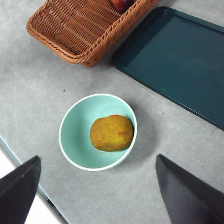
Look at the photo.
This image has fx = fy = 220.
Operator: What's the spatial distance between the bowl @ (x=72, y=134) and the golden oval fruit @ (x=112, y=132) (centimetres)? Tell me briefly.
Robot: Best guess: 7.3 centimeters.
Operator: What's the spatial distance between the point at (x=122, y=143) and the point at (x=9, y=131) (centimetres)? Tell me briefly.
Robot: Best guess: 24.2 centimeters.
Operator: What's the spatial distance between the point at (x=195, y=137) and the point at (x=58, y=124) (centimetres)? Tell me briefly.
Robot: Best guess: 23.4 centimeters.
Operator: What's the spatial distance between the point at (x=63, y=108) and the point at (x=108, y=115) (centimetres)? Tell me briefly.
Robot: Best guess: 9.6 centimeters.
Operator: Does the bowl @ (x=72, y=134) fall at a range of less than 80 centimeters from the camera? Write 1 for yes and 0 for no.
Robot: 1
Operator: Looking at this photo, what's the depth of the point at (x=63, y=108) (centimetres)? Answer in a sentence.
Robot: That's 42.0 centimeters.
